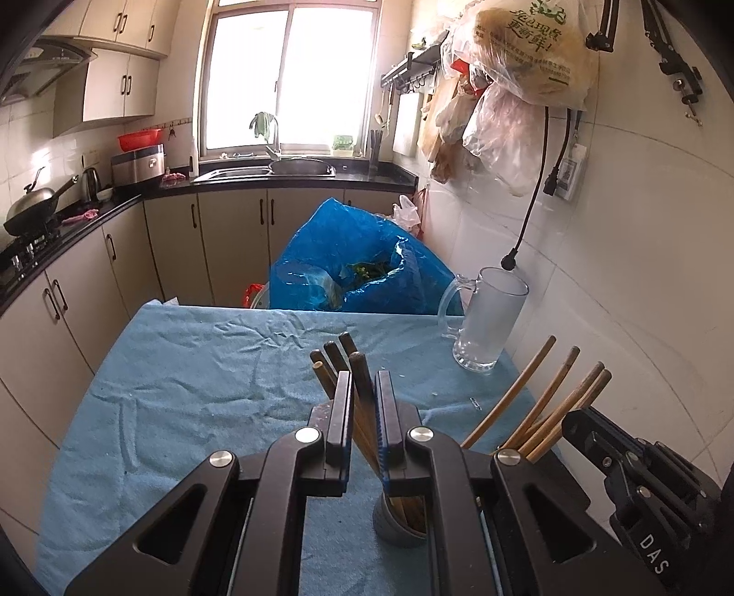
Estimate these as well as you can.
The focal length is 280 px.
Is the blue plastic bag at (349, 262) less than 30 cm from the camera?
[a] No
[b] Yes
a
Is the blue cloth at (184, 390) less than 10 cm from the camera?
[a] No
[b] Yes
a
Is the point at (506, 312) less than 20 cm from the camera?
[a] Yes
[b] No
b
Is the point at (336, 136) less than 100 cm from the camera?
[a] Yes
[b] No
b
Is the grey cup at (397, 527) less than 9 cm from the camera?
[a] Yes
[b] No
b
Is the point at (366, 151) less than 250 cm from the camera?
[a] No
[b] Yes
b
